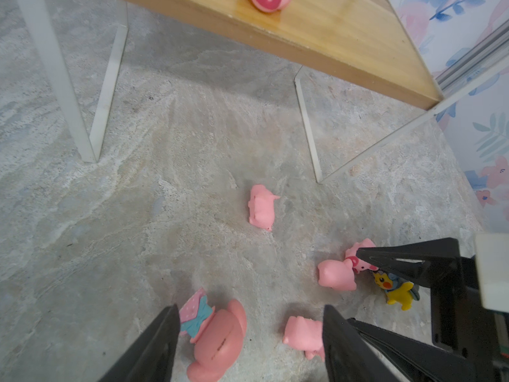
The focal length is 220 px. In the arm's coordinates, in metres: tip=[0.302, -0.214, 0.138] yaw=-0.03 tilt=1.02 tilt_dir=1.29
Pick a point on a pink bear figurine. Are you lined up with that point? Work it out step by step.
Pink bear figurine: at (261, 198)
Going straight down, the gripper lands at: (204, 315)
Gap right in the picture ~ 0.052 m
Gap up in the picture ~ 0.106 m
Picture right, in the arm's axes = (cos(yaw), sin(yaw)) = (cos(-0.03), sin(-0.03)) = (1.000, -0.030)
Picture up, in the arm's axes = (-sin(yaw), cos(yaw)) = (0.030, 1.000)
Move = gap right * picture right + gap up * picture up = 0.052 * (1.000, -0.030) + 0.106 * (0.030, 1.000) = (0.055, 0.104) m
Target = tip + move = (0.302, -0.214) + (0.055, 0.104) = (0.357, -0.110) m
Length of the move = sqrt(0.055**2 + 0.104**2) = 0.118 m
Lined up (within 0.02 m)? 0.118 >= 0.02, so no
